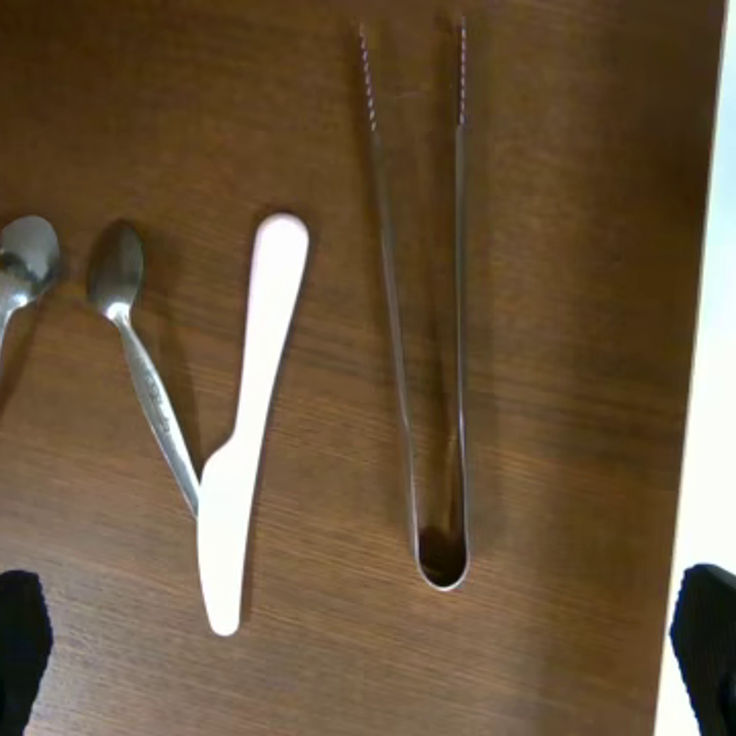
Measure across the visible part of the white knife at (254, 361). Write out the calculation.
Real size ≈ 16.9 cm
Edge pixels: (208, 613), (282, 215)
Size in the image = sqrt((282 - 208)^2 + (613 - 215)^2) = 405 px
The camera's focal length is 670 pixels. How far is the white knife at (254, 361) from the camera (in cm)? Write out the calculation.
Depth = focal length * real size / size in the image = 670 * 16.9 / 405 = 28.0 cm
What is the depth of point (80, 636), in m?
0.281
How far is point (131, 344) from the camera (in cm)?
28.2
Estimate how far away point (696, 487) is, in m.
0.217
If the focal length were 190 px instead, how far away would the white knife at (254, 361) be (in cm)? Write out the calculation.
Depth = focal length * real size / size in the image = 190 * 16.9 / 405 = 7.9 cm
